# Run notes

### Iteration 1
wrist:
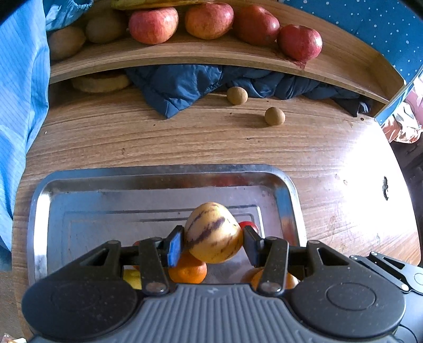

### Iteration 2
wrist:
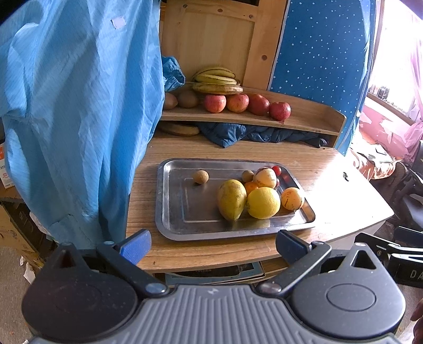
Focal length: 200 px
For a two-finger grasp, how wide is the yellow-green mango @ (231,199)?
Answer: Roughly 4.8 centimeters.
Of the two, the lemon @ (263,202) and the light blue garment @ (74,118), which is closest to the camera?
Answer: Should be the light blue garment.
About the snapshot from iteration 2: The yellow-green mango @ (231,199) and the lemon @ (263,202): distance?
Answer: I'd say 5.4 centimeters.
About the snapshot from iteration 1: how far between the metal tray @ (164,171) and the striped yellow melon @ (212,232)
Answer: approx 9.4 centimeters
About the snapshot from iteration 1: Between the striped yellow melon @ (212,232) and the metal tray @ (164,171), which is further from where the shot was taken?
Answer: My answer is the metal tray.
